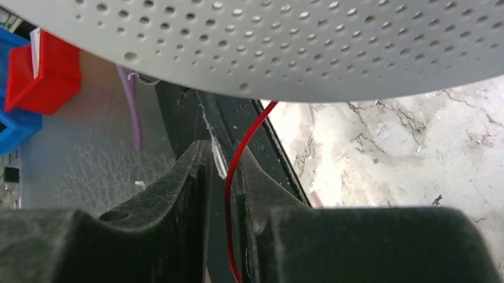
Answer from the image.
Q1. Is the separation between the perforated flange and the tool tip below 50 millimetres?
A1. No

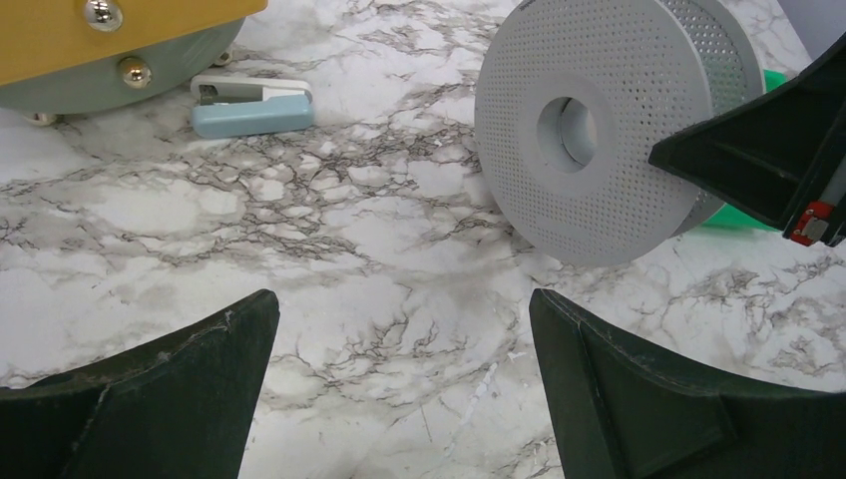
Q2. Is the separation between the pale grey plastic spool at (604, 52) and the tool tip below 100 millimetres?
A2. No

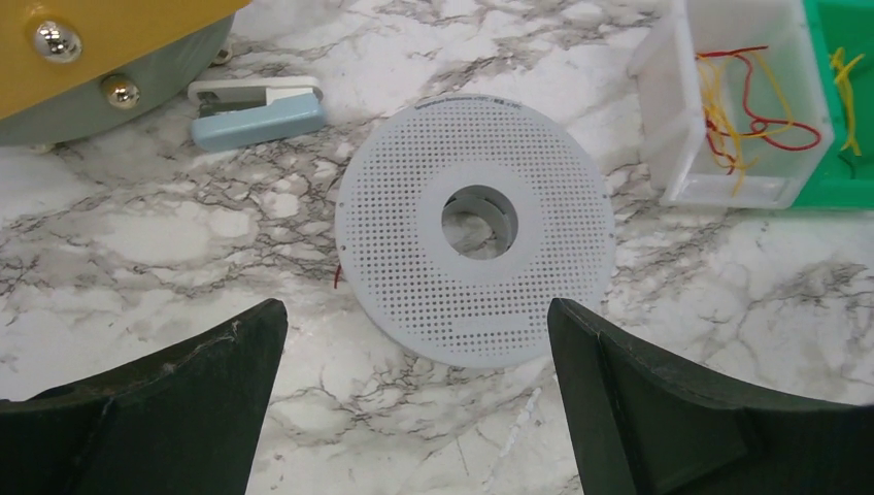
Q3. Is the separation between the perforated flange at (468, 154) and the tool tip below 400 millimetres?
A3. Yes

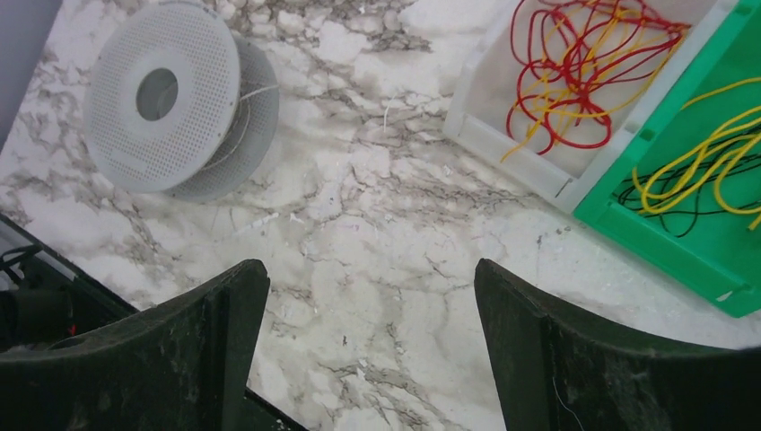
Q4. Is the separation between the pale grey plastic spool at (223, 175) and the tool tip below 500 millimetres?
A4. Yes

